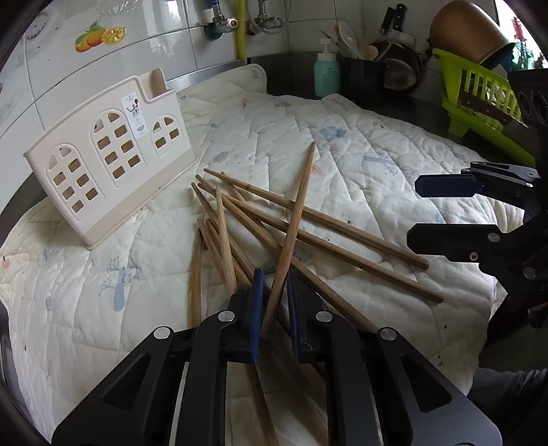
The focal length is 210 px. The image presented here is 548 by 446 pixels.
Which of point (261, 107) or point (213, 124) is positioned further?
point (261, 107)

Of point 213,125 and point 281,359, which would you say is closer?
point 281,359

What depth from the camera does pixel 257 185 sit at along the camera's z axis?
8.40 inches

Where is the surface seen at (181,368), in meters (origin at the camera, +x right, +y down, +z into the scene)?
(-0.036, 0.055, 0.059)

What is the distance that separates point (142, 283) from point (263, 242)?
4.25 inches

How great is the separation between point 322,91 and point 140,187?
46.3cm

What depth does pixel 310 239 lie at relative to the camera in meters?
0.151

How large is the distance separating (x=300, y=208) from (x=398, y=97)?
53.6 centimetres

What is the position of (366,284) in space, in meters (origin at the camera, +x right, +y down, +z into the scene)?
(0.061, 0.042, 0.129)

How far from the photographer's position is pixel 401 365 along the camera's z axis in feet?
0.154

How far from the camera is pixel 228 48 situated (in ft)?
1.188

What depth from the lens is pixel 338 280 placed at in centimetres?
13.5

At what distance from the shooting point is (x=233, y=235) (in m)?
0.168

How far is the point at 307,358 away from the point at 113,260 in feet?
0.659

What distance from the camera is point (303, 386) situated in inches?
3.54

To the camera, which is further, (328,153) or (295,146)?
(295,146)

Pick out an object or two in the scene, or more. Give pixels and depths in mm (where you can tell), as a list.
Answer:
- white quilted mat [360,144]: 251 mm
- green dish rack [480,93]
- cream plastic utensil holder [103,172]: 161 mm
- teal soap bottle [327,77]: 413 mm

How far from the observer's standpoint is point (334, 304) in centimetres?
11.7
